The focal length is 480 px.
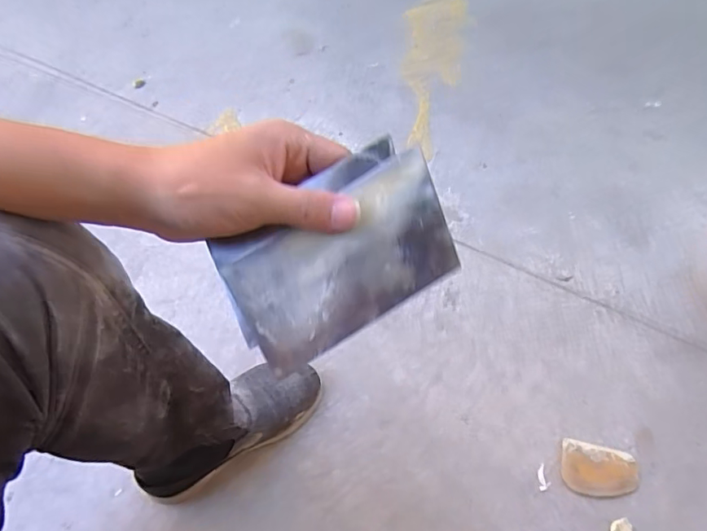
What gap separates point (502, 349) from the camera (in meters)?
0.730

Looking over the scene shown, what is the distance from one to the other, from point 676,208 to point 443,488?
2.068 feet

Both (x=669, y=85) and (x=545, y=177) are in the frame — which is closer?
(x=545, y=177)

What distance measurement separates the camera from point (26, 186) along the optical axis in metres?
0.261

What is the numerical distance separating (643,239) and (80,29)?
123.1 cm

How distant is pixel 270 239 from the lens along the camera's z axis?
0.926ft

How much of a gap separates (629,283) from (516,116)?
37.9 cm

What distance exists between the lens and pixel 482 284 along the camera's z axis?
0.777 meters

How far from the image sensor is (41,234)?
27.9cm

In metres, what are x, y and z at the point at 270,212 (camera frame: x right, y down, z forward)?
(-0.046, -0.029, 0.264)

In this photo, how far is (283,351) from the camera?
26.6 cm

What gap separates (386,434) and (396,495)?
0.079 metres

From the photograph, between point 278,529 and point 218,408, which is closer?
point 218,408

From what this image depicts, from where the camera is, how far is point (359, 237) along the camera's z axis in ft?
0.885

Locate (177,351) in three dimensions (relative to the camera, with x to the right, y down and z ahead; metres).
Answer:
(-0.147, 0.072, 0.401)

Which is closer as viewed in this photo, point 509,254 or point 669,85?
point 509,254

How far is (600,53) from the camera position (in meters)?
1.036

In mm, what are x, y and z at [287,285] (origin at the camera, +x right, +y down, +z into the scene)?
(-38, 11, 273)

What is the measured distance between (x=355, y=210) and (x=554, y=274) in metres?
0.621

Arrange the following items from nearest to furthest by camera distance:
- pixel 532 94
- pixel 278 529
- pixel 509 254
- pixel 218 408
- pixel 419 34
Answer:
1. pixel 218 408
2. pixel 278 529
3. pixel 509 254
4. pixel 532 94
5. pixel 419 34

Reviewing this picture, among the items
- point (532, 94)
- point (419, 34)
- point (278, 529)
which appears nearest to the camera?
point (278, 529)

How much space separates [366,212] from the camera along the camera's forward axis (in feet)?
0.895

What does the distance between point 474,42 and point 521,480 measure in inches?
34.30
